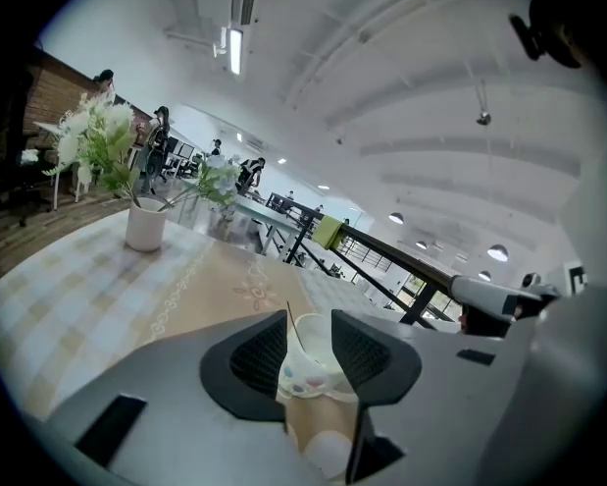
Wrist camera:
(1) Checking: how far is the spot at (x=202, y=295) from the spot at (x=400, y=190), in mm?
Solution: 5075 mm
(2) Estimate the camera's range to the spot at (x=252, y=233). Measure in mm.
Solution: Maybe 3042 mm.
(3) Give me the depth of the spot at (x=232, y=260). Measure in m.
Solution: The camera is 0.371 m from the spot at (x=232, y=260).
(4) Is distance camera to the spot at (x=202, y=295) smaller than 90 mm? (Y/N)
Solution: N
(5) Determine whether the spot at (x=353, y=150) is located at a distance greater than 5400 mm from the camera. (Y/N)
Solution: N
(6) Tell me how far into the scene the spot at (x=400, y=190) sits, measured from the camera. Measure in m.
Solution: Somewhere near 3.857 m.
